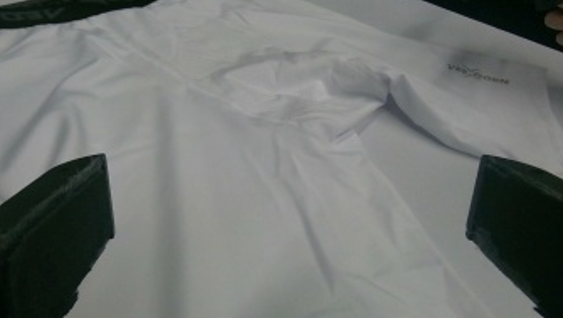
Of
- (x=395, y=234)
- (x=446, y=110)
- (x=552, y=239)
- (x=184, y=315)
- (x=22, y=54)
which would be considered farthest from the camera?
(x=446, y=110)

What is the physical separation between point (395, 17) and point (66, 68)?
407 mm

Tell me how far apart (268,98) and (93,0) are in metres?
0.20

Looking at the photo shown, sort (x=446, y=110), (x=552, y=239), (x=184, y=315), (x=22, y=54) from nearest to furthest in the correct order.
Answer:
1. (x=552, y=239)
2. (x=184, y=315)
3. (x=22, y=54)
4. (x=446, y=110)

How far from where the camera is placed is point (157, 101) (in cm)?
25.1

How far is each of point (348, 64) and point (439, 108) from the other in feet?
0.27

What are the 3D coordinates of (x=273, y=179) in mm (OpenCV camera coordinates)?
(-6, 12, 223)

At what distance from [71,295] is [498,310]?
0.21 metres

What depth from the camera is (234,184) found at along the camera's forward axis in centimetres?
21.3

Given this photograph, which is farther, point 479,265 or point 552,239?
point 479,265

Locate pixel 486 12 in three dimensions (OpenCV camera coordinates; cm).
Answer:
(32.8, -23.5, 59.5)

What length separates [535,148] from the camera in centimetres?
32.3

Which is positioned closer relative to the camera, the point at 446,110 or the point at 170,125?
the point at 170,125

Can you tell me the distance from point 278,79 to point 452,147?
0.487 ft

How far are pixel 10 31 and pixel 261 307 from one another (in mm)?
288

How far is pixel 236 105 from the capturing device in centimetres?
26.5

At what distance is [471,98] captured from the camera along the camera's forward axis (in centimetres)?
36.6

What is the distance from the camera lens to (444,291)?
19.7cm

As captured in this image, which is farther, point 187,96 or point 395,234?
point 187,96

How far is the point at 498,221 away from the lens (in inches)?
3.18

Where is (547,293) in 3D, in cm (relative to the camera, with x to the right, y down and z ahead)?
(4.9, 2.5, 7.1)

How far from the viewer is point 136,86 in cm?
25.8

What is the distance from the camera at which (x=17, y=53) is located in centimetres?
25.5
